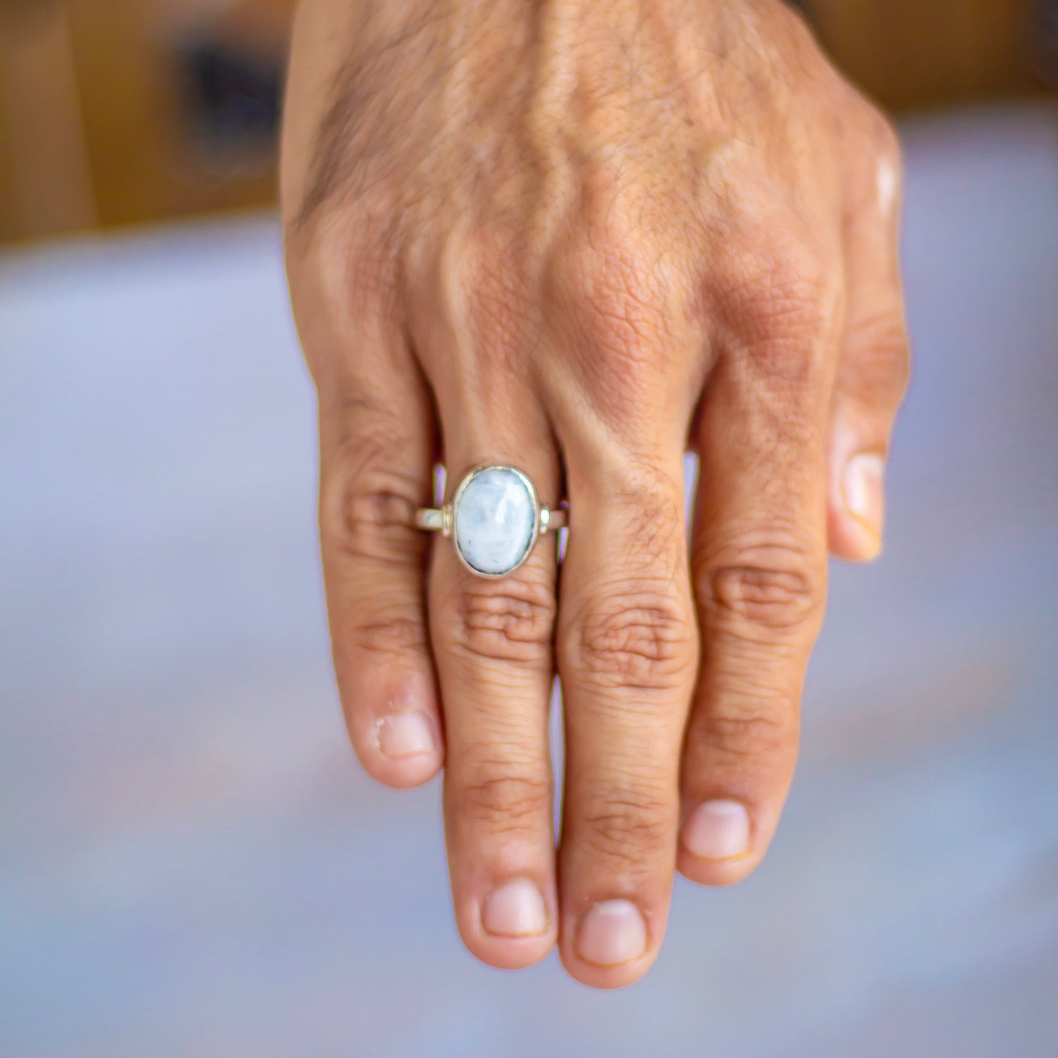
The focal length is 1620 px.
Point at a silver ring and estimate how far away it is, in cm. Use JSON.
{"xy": [493, 520], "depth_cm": 23.7}
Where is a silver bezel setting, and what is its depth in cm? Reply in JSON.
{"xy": [455, 507], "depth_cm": 23.9}
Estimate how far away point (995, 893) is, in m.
0.29
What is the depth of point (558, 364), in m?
0.24
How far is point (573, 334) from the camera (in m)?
0.24
